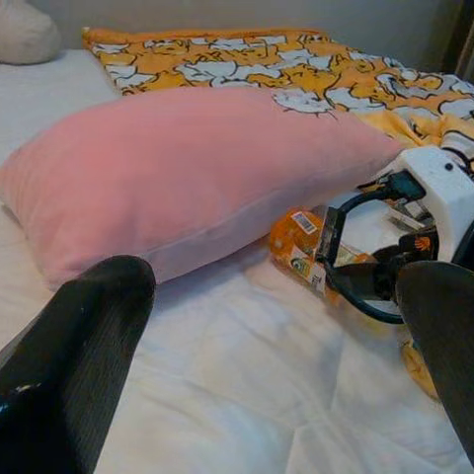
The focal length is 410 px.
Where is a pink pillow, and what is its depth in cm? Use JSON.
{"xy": [174, 177], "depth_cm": 32.9}
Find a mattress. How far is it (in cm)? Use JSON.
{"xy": [253, 377], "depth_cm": 31.4}
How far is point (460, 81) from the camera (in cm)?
94.7
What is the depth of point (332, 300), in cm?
37.8
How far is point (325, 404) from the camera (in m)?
0.307
